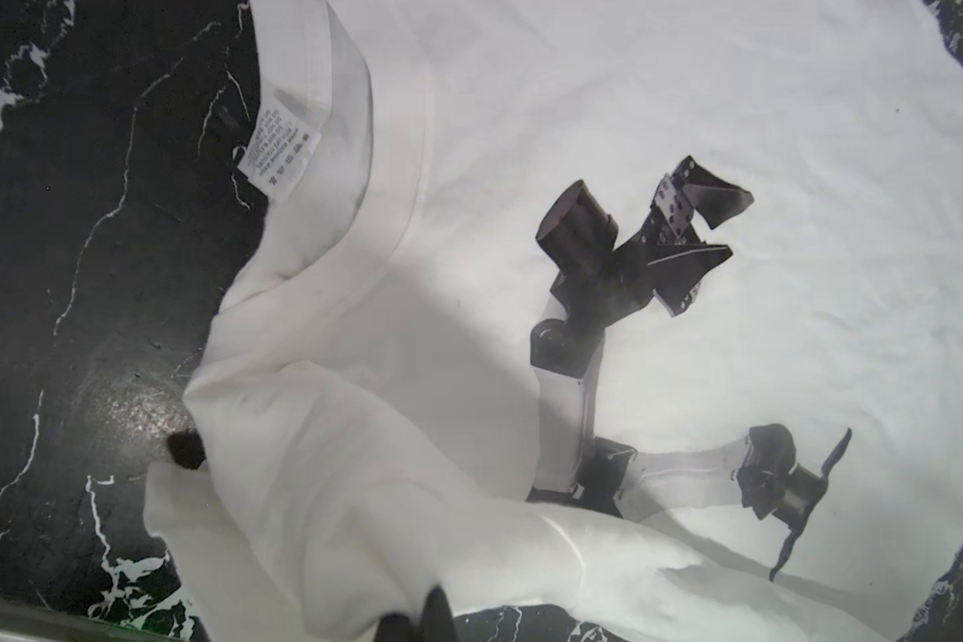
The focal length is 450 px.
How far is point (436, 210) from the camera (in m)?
0.206
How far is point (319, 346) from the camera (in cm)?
20.5
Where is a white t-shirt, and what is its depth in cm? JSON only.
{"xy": [880, 315], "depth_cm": 30.2}
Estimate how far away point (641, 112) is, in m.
0.224
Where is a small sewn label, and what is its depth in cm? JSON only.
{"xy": [282, 145], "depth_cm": 18.3}
